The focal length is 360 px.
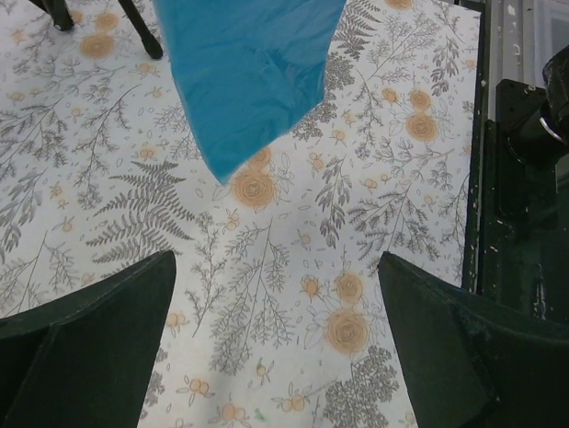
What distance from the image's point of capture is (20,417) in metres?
0.064

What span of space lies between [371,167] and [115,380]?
360mm

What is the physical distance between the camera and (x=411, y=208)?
39.7 cm

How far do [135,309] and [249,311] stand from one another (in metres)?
0.238

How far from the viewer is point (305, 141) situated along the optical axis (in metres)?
0.413

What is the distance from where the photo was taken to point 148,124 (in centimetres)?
39.8

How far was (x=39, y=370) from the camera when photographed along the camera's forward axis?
2.57 inches

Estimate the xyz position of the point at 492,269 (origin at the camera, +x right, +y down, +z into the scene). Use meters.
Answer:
(0.222, 0.059, 0.384)

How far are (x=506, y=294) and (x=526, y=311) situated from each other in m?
0.024

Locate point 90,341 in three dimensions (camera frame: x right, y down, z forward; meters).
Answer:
(-0.045, 0.030, 0.083)

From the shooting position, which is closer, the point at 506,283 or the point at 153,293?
the point at 153,293

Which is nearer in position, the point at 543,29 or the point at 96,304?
the point at 96,304

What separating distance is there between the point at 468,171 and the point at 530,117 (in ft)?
0.277

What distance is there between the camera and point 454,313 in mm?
87

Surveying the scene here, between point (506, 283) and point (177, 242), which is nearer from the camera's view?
point (177, 242)

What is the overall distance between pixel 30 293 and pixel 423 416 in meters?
0.349

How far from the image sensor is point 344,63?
0.462 meters

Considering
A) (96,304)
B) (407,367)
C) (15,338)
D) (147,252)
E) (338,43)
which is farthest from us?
(338,43)

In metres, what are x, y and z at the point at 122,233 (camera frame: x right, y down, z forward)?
(-0.159, 0.019, 0.351)

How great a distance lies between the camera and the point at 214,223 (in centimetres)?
36.6

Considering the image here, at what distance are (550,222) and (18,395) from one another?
1.608 feet

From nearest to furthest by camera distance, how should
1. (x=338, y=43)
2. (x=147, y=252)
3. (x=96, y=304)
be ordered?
(x=96, y=304) → (x=147, y=252) → (x=338, y=43)

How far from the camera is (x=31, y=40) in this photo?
423 mm
